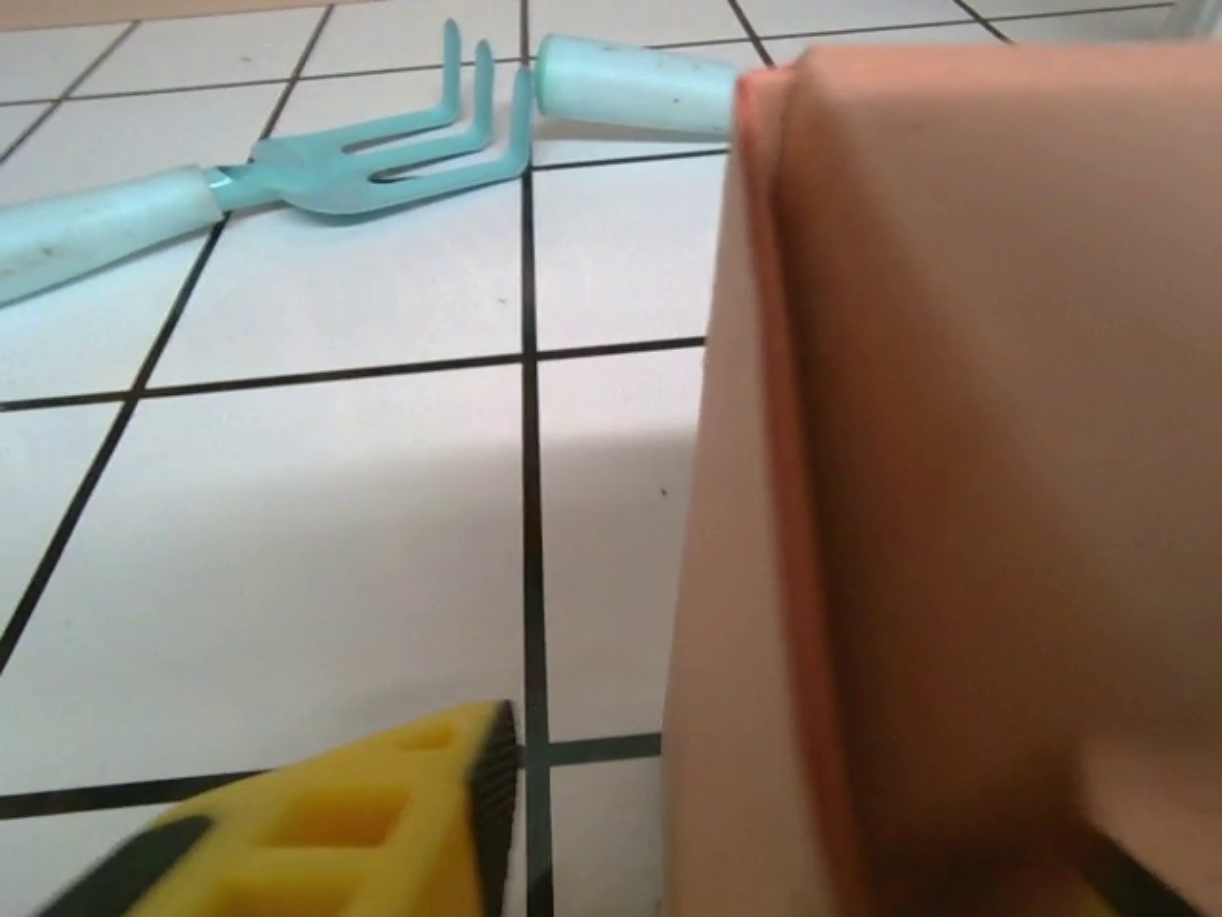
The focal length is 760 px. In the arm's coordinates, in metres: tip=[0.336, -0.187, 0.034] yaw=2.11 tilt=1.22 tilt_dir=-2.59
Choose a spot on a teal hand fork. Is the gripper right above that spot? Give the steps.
Teal hand fork: at (340, 170)
Spot straight below the gripper: (622, 818)
Error right in the image ~ -0.091 m
Error up in the image ~ 0.202 m
Image right, in the arm's axes = (cos(yaw), sin(yaw)) = (cos(2.11), sin(2.11)) = (-0.513, 0.858)
Image up, in the arm's axes = (-sin(yaw), cos(yaw)) = (-0.858, -0.513)
Move = error right * image right + error up * image up = -0.091 * (-0.513, 0.858) + 0.202 * (-0.858, -0.513) = (-0.127, -0.182) m
Goal = tip + move = (0.336, -0.187) + (-0.127, -0.182) = (0.209, -0.369) m
Length of the move = sqrt((-0.127)**2 + (-0.182)**2) = 0.222 m
Lined up (within 0.02 m)? 0.222 >= 0.02, so no
